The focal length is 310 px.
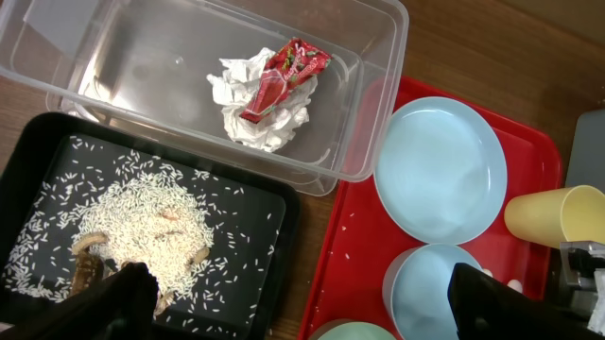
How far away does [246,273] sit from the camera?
0.332m

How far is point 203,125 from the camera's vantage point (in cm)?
34.2

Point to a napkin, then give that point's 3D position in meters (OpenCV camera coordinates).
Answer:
(235, 90), at (-0.069, -0.083, 0.313)

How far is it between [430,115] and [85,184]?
0.408m

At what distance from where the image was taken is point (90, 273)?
0.930 feet

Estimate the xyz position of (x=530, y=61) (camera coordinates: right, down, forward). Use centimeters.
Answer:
(34.0, -16.4, 45.5)

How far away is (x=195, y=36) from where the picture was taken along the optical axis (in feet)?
1.161

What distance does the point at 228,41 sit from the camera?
36.0cm

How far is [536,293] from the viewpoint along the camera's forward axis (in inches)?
15.51

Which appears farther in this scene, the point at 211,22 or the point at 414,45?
the point at 414,45

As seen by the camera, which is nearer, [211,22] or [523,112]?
[211,22]

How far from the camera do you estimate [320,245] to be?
0.354m

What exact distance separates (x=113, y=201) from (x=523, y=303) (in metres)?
0.347

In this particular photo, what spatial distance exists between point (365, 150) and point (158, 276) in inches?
9.57

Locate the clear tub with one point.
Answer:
(377, 57)

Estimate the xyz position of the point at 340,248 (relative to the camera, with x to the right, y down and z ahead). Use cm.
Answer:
(4.3, 9.1, 35.7)

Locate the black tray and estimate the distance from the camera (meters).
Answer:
(274,255), 0.339 meters

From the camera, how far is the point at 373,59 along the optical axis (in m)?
0.347

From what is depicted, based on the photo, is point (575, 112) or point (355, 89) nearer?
point (355, 89)

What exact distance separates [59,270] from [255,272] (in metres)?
0.191
